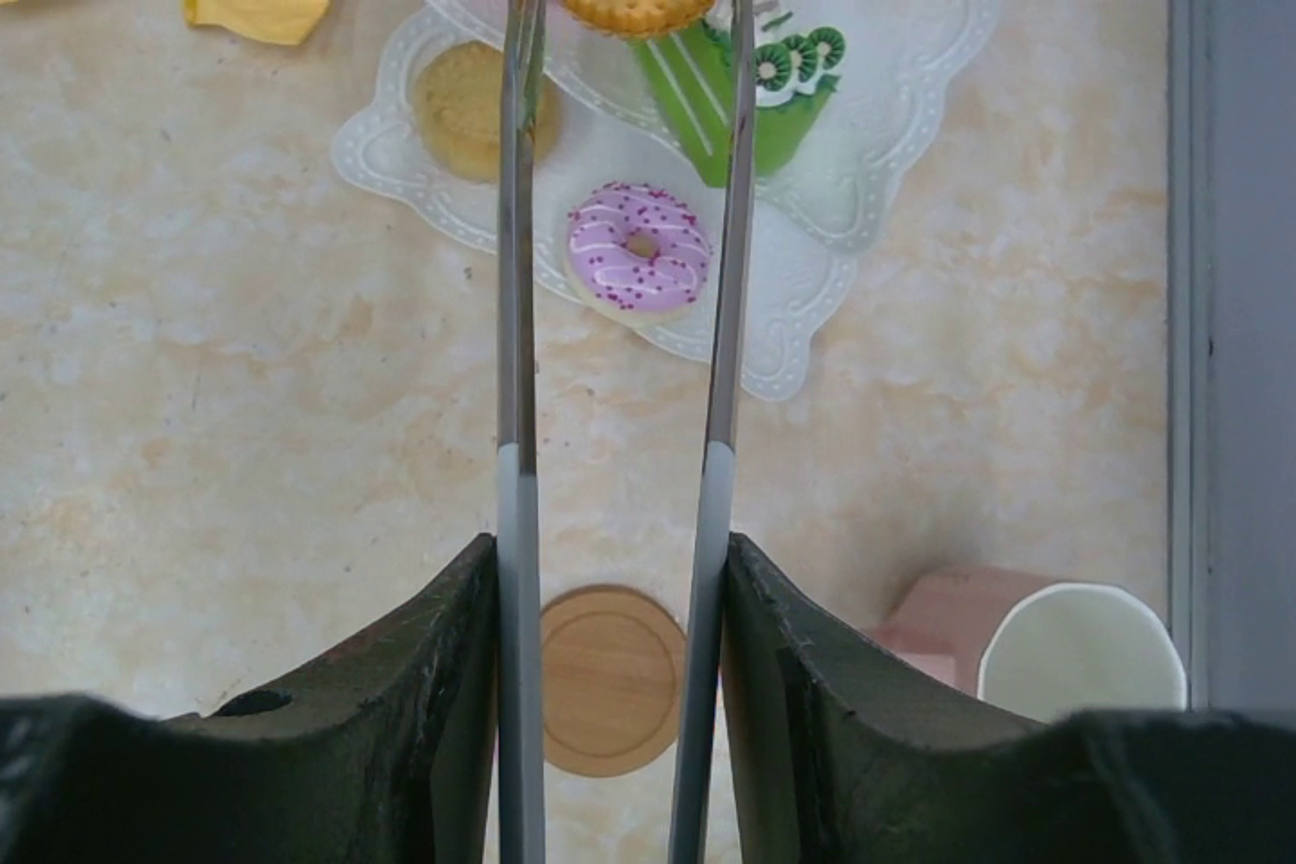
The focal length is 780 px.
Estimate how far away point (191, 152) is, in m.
0.370
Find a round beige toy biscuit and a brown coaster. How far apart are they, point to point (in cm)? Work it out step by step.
Round beige toy biscuit: pixel (454, 94), depth ≈ 34.4 cm
Brown coaster: pixel (612, 639), depth ≈ 37.7 cm
Gap across the image ≈ 26.0 cm
Depth gap = 37.7 − 34.4 = 3.3 cm
Distance = √(gap across the image² + depth gap²) = √(26.0² + 3.3²) = 26.2 cm
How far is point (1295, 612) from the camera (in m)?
0.412
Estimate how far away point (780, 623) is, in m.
0.097
